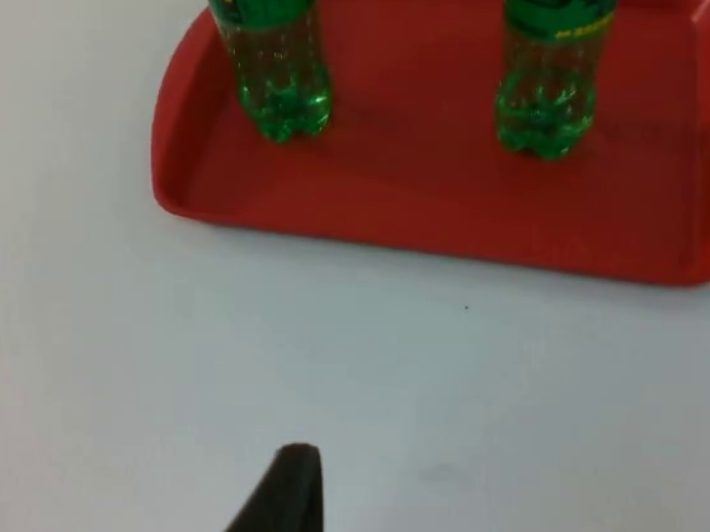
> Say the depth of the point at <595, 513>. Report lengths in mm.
approximately 374 millimetres
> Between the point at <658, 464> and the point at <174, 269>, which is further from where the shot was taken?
the point at <174, 269>
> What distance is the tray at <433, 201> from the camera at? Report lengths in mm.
approximately 488 millimetres
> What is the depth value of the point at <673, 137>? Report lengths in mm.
approximately 501 millimetres
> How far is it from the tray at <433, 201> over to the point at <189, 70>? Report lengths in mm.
approximately 196 millimetres
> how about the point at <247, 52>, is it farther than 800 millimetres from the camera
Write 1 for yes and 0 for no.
0
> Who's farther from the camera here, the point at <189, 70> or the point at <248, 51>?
the point at <189, 70>
